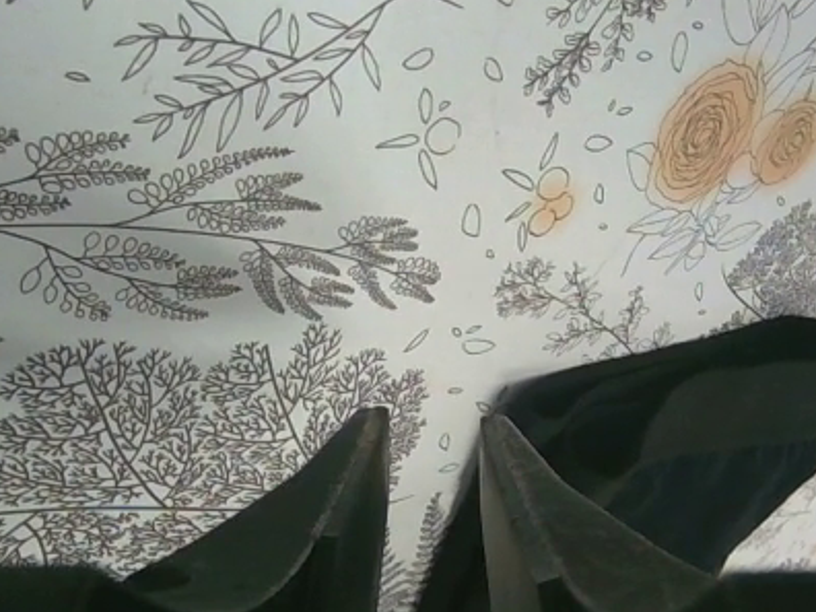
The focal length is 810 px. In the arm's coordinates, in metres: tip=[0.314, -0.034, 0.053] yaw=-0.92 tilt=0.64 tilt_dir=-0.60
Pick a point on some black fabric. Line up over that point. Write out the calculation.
Black fabric: pixel (691, 437)
Where the gripper would land: (333, 324)
Gap right in the image ~ 0.124 m
Gap up in the image ~ -0.098 m
Image right, in the arm's axes = (cos(yaw), sin(yaw)) = (cos(-0.92), sin(-0.92)) = (0.606, -0.796)
Image up, in the arm's axes = (-sin(yaw), cos(yaw)) = (0.796, 0.606)
Move = gap right * image right + gap up * image up = 0.124 * (0.606, -0.796) + (-0.098) * (0.796, 0.606) = (-0.003, -0.158) m
Target = tip + move = (0.314, -0.034) + (-0.003, -0.158) = (0.311, -0.192) m
Length of the move = sqrt((-0.003)**2 + (-0.158)**2) = 0.158 m
Lined up to begin with (within 0.02 m)? 0.158 >= 0.02, so no
